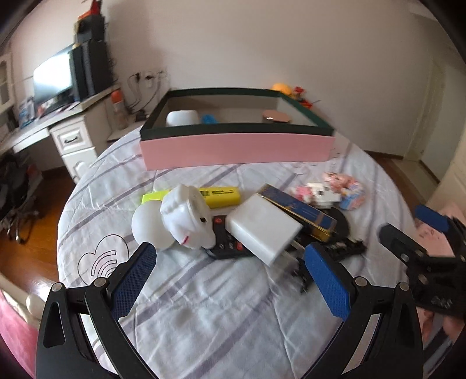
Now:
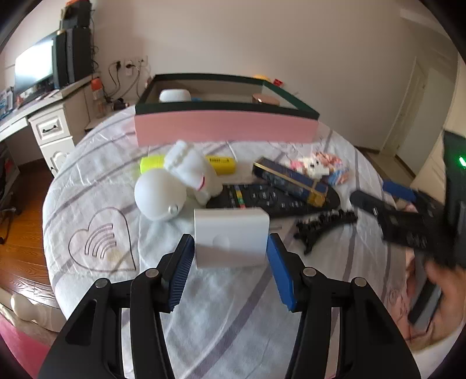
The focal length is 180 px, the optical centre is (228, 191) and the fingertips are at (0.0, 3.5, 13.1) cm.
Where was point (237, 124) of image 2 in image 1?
[246, 147]
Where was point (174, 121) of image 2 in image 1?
[181, 145]
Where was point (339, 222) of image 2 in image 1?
[345, 256]
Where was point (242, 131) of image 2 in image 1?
[252, 152]
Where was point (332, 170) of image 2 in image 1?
[345, 194]
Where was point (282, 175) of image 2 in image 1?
[284, 207]
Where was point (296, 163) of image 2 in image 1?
[303, 190]
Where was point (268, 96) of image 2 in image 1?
[280, 113]
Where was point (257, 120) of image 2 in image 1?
[266, 141]
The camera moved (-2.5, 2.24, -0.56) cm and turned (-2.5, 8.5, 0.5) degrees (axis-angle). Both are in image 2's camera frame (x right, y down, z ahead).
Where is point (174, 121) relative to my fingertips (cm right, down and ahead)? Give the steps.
Match in image 1: (181, 145)
Lens distortion: small
Corrected for the turn = (181, 145) rotated by (2.5, -8.5, -0.5) degrees = (150, 134)
Disparity in x = 150 - 174 = -24 px
Pixels from centre = 150 - 228 = -78 px
Depth = (focal length × move right - pixels from centre × move ahead) / disparity = (180 × (-2.5) - (-78) × (-0.56)) / (-24) = (-450 - 43.68) / (-24) = -493.68 / (-24) = 20.6 cm
Right of the camera ≈ -6.8 cm
Down from the camera ≈ -8.8 cm
Offset = (right, down, depth) - fingertips = (-6.8, -8.8, 20.6) - (0.0, 3.5, 13.1) = (-6.8, -12.3, 7.5) cm
Would the fingertips close on that exact spot? no
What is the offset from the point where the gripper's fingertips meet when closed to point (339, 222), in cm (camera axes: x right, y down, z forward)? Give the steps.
Match in image 1: (345, 256)
Lens distortion: too large to triangulate
Depth ≈ 15.7 cm
Right of the camera ≈ 11.3 cm
Down from the camera ≈ 3.1 cm
Offset = (right, down, depth) - fingertips = (11.3, 3.1, 15.7) - (0.0, 3.5, 13.1) = (11.3, -0.4, 2.6) cm
Would the fingertips close on that exact spot? no
